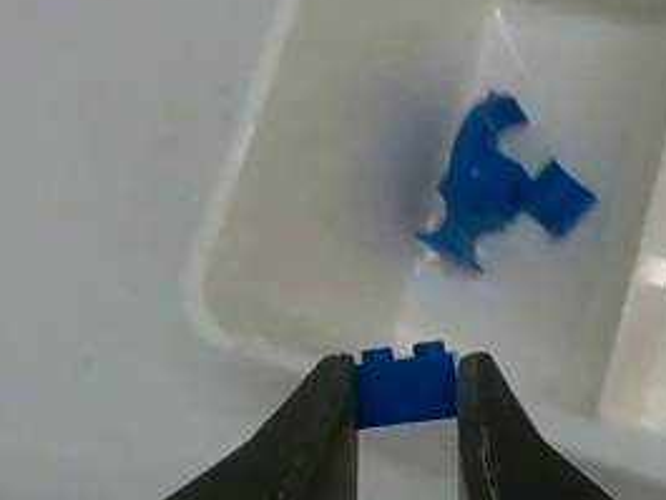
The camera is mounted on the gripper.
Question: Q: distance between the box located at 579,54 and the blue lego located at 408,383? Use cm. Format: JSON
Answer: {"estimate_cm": 17.9}

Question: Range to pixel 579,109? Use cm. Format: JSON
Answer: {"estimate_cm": 28.6}

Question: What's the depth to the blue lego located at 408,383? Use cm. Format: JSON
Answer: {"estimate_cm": 14.2}

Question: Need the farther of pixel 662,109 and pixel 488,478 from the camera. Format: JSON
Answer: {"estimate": "pixel 662,109"}

